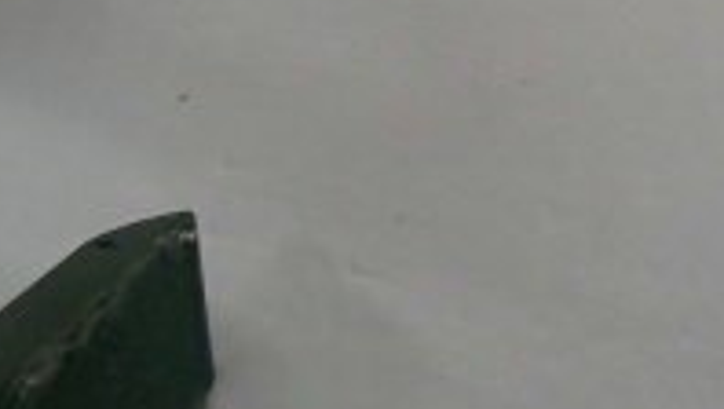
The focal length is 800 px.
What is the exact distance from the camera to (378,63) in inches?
5.34

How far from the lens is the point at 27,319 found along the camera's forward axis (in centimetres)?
7.5

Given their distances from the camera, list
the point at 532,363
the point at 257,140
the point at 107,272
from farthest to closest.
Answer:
the point at 257,140 → the point at 532,363 → the point at 107,272

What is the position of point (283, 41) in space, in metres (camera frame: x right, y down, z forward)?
(-0.013, -0.028, 0.140)

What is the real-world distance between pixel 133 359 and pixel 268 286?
4.2 centimetres

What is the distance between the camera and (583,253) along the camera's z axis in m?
0.116

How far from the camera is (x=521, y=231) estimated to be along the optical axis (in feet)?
0.392

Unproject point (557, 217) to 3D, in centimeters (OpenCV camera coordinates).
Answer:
(3.0, 0.2, 12.0)

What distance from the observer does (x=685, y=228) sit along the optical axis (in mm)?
116

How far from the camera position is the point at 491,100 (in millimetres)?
130

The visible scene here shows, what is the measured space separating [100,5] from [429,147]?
65 millimetres

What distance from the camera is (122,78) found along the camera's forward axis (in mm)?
140

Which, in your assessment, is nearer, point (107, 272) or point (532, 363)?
point (107, 272)

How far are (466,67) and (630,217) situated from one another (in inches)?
1.48

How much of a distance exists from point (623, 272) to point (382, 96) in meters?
0.049

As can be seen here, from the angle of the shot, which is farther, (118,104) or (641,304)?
(118,104)

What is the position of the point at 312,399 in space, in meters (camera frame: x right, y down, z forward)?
(-0.006, 0.027, 0.113)

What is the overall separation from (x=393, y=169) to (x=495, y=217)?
0.060ft

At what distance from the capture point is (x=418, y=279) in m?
0.118

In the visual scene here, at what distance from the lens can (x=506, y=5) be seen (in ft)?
0.451

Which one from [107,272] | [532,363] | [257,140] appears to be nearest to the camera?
[107,272]

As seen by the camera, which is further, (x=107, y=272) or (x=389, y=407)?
(x=389, y=407)

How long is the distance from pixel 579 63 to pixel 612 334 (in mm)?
47
